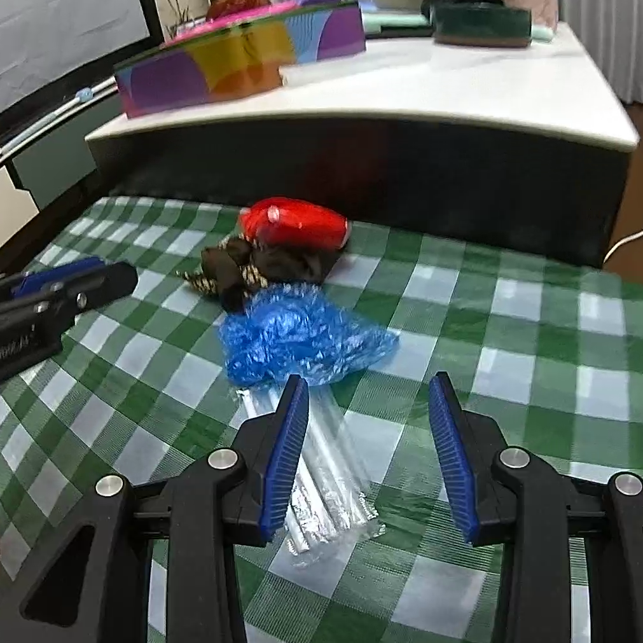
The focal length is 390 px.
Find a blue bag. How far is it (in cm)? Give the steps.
Position in the image: (298, 336)
Edge pixels: (220, 339), (390, 330)
Size in the image = sqrt((390 - 220)^2 + (339 - 330)^2) = 170 px
Actual size ≈ 9.8 cm
Depth = focal length * actual size / size in the image = 390 * 9.8 / 170 = 22.5 cm
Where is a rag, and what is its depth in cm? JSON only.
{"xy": [266, 266], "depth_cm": 24.0}
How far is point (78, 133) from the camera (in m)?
1.001
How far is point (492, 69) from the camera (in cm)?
31.5
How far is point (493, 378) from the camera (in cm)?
19.8
